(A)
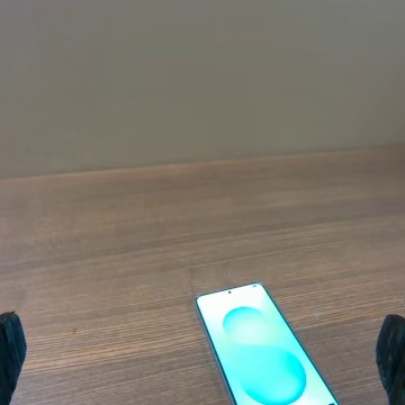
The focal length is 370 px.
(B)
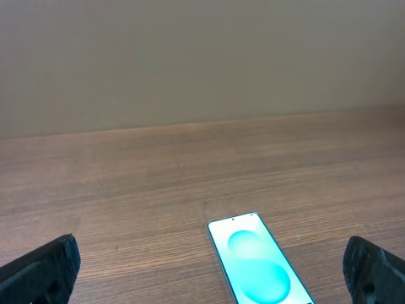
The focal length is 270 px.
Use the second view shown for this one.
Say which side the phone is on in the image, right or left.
right
